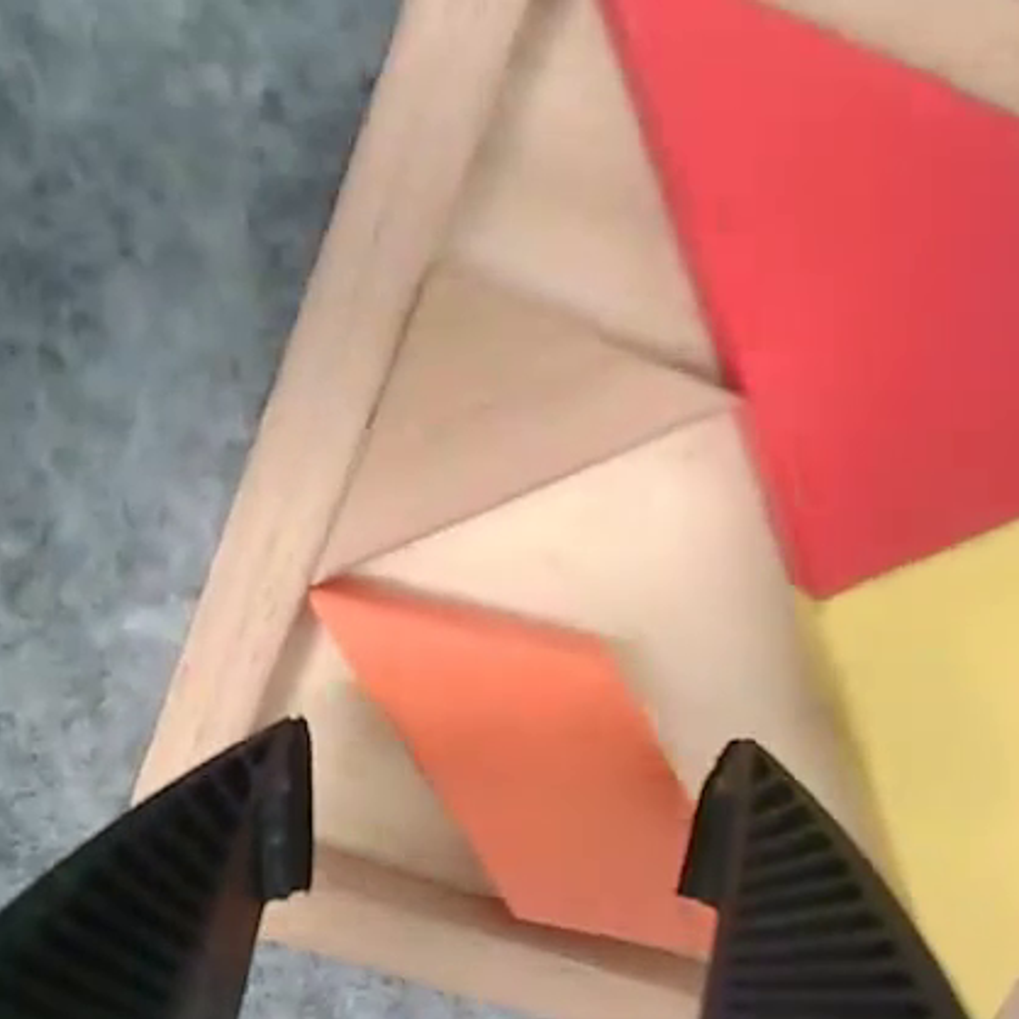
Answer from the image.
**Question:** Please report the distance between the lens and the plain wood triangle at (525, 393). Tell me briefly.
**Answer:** I'd estimate 4.6 inches.

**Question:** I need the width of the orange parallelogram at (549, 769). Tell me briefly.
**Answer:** I'd put it at 1.0 inches.

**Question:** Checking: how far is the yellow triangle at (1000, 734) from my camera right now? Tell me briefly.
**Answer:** Maybe 4.9 inches.

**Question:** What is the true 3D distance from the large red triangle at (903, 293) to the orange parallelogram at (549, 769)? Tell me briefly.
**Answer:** Best guess: 2.4 inches.

